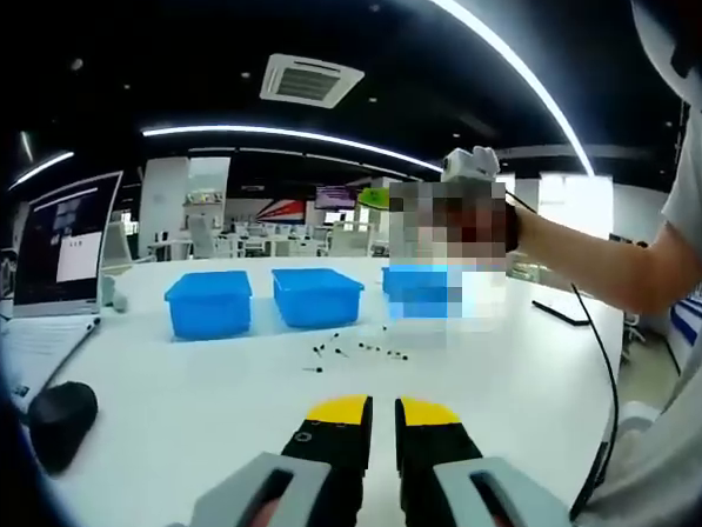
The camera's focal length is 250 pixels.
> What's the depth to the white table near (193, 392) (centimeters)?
The depth is 16 cm.
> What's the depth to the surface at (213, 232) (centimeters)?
The depth is 342 cm.
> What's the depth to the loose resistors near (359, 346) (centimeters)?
The depth is 28 cm.
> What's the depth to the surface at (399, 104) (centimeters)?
The depth is 269 cm.
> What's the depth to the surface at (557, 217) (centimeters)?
The depth is 336 cm.
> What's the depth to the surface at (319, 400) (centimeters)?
The depth is 18 cm.
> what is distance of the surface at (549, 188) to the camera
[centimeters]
347 cm, roughly.
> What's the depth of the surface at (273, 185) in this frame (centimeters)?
Looks like 507 cm.
